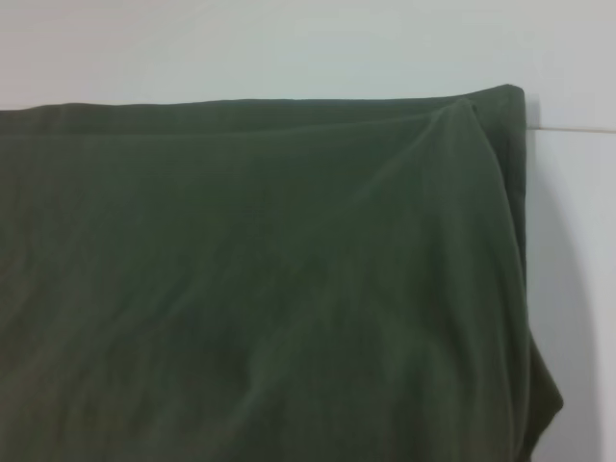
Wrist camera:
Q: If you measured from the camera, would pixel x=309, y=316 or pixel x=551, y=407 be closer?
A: Pixel x=551, y=407 is the nearer one.
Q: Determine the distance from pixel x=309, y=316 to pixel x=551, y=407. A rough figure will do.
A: Roughly 98 millimeters.
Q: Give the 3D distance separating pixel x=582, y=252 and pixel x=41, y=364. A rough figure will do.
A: Estimated: 236 millimeters.
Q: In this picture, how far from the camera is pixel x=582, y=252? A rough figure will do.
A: It's about 244 millimeters away.
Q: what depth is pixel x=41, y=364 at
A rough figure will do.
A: About 258 millimeters.
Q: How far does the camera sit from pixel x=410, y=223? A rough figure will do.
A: Approximately 265 millimeters.
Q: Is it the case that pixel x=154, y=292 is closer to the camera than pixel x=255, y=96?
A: yes
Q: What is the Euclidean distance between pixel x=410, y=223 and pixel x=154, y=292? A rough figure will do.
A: About 122 millimeters.
